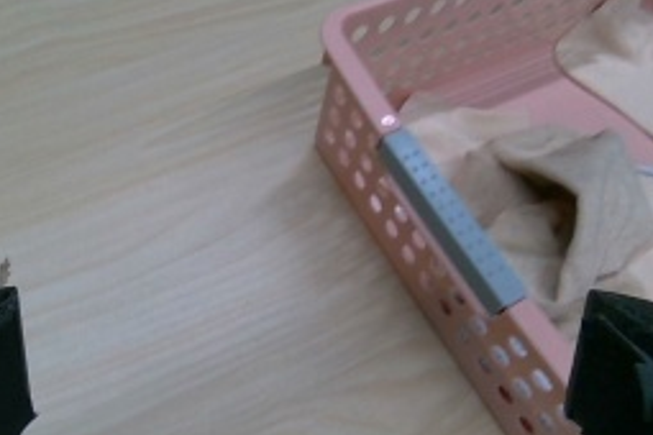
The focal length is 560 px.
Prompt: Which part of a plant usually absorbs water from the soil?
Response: The roots

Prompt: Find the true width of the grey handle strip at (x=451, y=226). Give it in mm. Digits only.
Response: 16

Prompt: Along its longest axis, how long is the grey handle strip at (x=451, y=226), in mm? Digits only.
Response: 79

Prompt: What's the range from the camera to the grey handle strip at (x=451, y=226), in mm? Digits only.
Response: 202

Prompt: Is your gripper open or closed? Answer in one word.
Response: Open

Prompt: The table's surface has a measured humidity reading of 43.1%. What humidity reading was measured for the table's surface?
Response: The humidity reading for the table's surface was 43.1%.

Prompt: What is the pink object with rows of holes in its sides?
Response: It is a plastic basket.

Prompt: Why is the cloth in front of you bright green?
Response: The cloth isn't bright green; it is a beige or tan colour.

